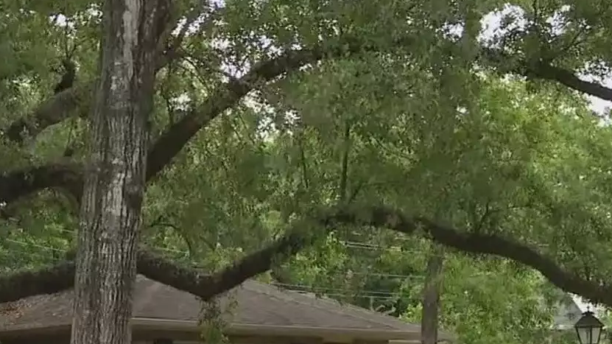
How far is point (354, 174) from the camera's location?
37.8ft

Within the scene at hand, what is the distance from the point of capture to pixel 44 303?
19671 millimetres

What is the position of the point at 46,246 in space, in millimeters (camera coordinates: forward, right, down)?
(22686, -5407, 1547)

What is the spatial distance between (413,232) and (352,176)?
2.98ft

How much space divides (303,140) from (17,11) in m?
3.11

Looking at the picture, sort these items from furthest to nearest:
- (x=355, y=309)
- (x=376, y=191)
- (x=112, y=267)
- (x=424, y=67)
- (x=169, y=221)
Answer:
1. (x=355, y=309)
2. (x=169, y=221)
3. (x=376, y=191)
4. (x=424, y=67)
5. (x=112, y=267)

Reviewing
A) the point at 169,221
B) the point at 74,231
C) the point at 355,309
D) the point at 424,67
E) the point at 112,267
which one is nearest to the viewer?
the point at 112,267

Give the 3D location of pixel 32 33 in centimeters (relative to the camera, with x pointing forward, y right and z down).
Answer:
(1084, -272, -137)

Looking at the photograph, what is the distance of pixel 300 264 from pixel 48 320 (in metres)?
6.71

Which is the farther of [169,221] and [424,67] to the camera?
[169,221]

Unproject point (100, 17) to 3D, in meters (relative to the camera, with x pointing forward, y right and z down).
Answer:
(11.47, -2.16, -1.62)

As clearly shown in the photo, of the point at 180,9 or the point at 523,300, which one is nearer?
the point at 180,9

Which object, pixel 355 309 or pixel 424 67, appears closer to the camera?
pixel 424 67

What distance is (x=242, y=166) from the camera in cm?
1224

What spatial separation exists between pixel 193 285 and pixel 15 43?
10.8ft

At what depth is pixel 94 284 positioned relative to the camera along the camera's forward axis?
7.85 metres

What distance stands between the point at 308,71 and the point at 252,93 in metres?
1.09

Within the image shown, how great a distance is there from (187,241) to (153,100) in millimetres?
4202

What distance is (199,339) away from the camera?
1814cm

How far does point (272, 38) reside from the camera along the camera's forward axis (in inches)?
413

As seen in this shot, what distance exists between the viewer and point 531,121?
1432 cm

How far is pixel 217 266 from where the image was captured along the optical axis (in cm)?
1393

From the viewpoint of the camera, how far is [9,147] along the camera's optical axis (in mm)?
10908
